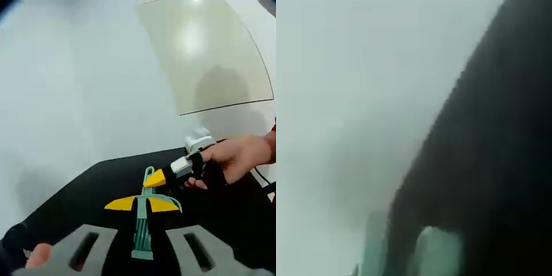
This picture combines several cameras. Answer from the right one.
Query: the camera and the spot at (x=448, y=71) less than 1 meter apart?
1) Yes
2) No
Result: 1
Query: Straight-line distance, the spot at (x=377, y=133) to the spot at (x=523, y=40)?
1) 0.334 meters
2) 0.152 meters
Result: 1
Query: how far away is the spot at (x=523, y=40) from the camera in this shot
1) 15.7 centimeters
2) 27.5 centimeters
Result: 2
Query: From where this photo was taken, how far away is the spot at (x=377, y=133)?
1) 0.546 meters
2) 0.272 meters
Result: 1
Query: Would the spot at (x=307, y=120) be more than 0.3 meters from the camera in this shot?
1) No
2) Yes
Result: 2
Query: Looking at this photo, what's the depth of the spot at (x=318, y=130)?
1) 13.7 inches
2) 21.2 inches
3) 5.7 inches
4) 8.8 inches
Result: 2
